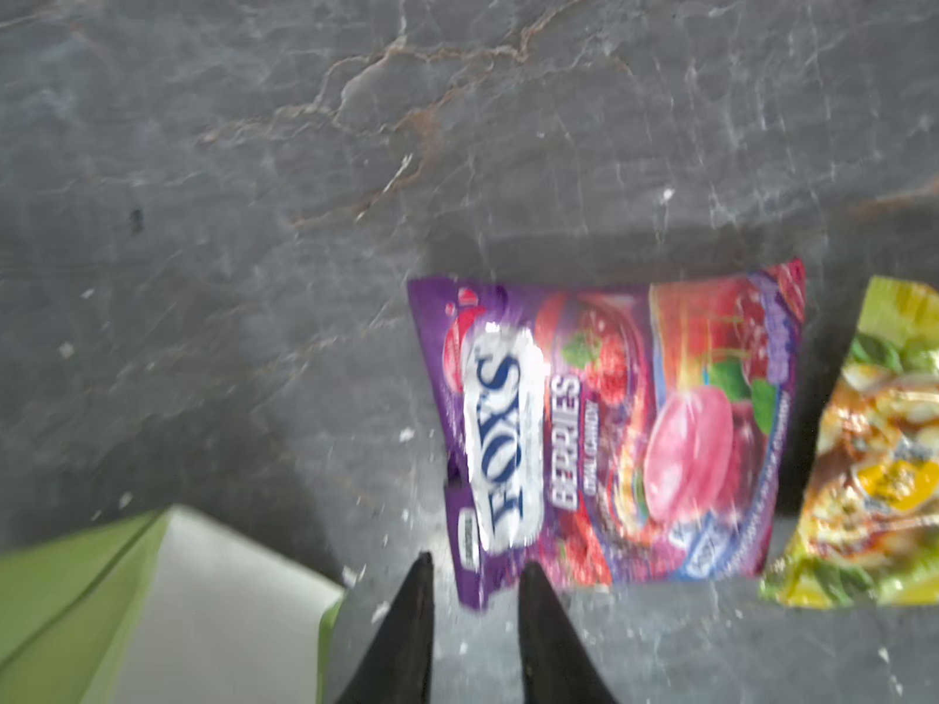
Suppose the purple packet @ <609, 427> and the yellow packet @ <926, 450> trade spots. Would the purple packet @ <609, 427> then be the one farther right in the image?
yes
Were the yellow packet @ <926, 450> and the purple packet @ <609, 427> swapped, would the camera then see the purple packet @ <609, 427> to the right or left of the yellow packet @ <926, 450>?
right
